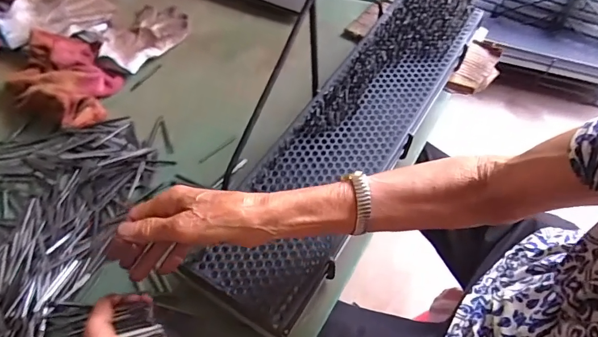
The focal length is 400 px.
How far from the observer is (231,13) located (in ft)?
2.607

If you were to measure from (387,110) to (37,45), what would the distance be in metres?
0.600

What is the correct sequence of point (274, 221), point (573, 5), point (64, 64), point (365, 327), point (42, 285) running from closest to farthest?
1. point (274, 221)
2. point (42, 285)
3. point (365, 327)
4. point (64, 64)
5. point (573, 5)

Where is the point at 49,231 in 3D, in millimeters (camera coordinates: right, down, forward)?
(-327, 83, 551)

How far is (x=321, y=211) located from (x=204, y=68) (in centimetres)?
47.6

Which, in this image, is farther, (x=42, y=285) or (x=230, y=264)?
(x=42, y=285)

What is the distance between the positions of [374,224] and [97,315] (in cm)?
27.1

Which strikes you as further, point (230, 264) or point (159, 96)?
point (159, 96)

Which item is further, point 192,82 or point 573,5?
point 573,5

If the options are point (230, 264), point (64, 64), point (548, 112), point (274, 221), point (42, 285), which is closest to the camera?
point (274, 221)

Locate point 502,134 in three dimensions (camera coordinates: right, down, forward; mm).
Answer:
(761, -127, 1448)

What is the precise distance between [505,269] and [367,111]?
0.946 feet

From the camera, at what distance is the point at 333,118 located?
544 mm

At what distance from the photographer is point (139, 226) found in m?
0.367

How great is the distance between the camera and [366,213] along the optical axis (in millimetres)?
394

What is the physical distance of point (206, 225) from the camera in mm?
354

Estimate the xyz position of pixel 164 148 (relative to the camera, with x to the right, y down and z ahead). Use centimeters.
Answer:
(-20.4, -3.0, 62.8)

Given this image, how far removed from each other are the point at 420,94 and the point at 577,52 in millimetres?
1169

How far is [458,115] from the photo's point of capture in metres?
1.457

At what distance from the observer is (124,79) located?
0.703 m

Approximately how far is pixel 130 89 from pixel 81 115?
0.289ft

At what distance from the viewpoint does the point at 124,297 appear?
40.1cm

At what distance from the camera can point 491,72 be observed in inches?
26.70
